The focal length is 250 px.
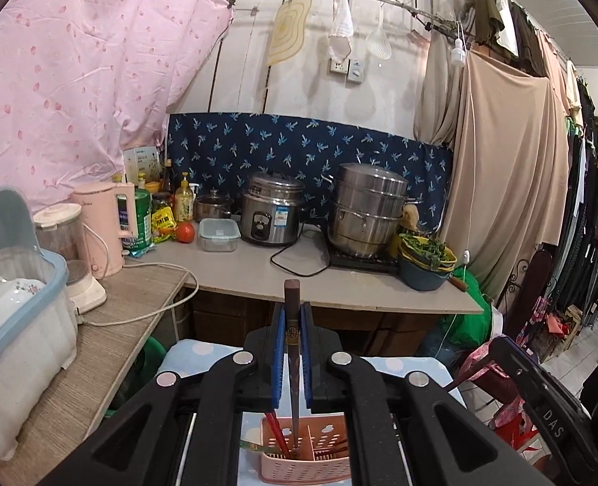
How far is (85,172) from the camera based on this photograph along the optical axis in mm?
549

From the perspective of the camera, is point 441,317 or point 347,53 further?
point 441,317

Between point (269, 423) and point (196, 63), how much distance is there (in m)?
1.356

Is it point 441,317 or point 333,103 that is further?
point 333,103

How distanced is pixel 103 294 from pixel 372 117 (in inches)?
52.49

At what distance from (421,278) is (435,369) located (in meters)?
0.366

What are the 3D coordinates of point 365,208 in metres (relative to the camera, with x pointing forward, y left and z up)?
(0.828, -0.226, 0.119)

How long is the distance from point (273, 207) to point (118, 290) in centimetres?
58.8

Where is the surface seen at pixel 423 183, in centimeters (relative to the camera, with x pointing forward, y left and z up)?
(109.9, -61.5, 29.1)

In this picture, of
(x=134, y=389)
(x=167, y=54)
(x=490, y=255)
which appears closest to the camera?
(x=134, y=389)

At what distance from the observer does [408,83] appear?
3.496 feet

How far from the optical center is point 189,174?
1.135 metres

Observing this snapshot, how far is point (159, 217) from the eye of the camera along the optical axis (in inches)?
34.69

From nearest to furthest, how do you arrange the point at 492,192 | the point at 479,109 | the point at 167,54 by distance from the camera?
the point at 167,54, the point at 479,109, the point at 492,192

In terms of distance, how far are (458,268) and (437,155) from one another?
0.637 metres

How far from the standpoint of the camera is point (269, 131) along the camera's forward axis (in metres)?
1.051

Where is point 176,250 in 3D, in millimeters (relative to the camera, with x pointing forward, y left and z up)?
(813, 433, -26)

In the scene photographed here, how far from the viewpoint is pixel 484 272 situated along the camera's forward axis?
1.174 metres

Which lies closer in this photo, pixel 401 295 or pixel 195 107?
pixel 401 295

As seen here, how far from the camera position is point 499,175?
939 mm

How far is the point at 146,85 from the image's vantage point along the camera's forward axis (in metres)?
0.702

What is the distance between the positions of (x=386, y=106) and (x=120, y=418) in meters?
1.416

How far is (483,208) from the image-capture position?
1019 mm
